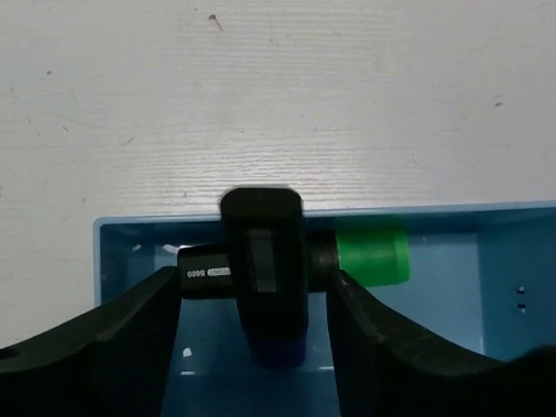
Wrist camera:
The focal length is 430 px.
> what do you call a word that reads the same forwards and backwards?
a palindrome
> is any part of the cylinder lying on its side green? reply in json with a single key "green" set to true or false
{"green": true}
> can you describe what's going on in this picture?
a dark gripper is reaching over a blue plastic bin, with a dark, blurry upright object between its fingers. behind that, a black cylinder with a bright green end is lying in the bin. the surface around the bin is whitish with a few specks and marks on it.
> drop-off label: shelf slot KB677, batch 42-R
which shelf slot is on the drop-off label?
KB677
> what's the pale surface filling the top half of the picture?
a whitish, scuffed tabletop or board
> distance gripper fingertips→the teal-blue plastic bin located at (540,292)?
11.3 cm
